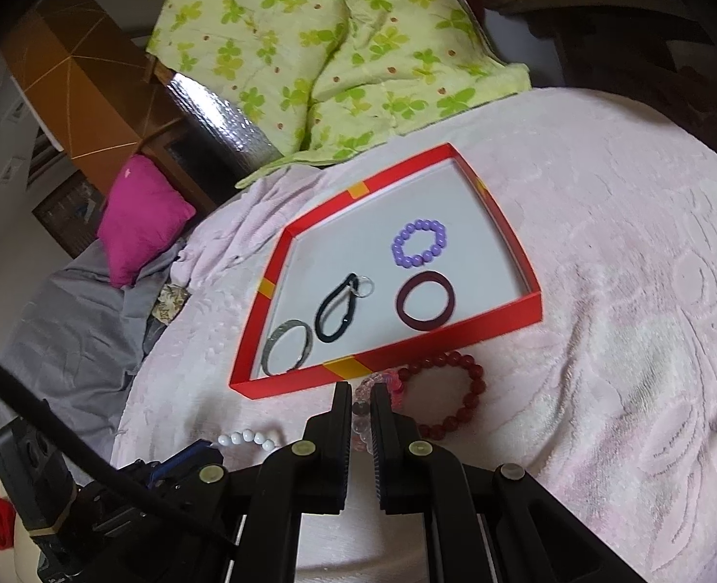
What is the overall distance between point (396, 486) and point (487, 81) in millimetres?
683

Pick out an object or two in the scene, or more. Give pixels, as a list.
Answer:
- pale pink bead bracelet (361, 424)

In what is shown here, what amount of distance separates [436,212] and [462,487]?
27.1 cm

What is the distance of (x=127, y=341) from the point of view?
637 millimetres

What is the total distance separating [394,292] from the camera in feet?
0.816

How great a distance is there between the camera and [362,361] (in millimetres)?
196

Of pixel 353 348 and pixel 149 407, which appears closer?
pixel 353 348

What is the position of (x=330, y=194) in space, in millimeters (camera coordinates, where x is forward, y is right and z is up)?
(535, -51, 181)

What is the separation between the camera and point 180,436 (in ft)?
0.985

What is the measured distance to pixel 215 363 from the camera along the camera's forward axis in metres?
0.359

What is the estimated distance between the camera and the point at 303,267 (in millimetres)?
370

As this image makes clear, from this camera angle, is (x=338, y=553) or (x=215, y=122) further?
(x=215, y=122)

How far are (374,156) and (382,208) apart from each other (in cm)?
25.6

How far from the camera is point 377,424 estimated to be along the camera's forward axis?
9.2 cm

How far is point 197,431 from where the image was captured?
28.7 cm

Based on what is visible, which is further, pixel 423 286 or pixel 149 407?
pixel 149 407

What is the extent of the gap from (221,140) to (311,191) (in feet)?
2.145

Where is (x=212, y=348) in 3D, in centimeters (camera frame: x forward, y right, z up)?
(38.6, -20.9, -7.9)
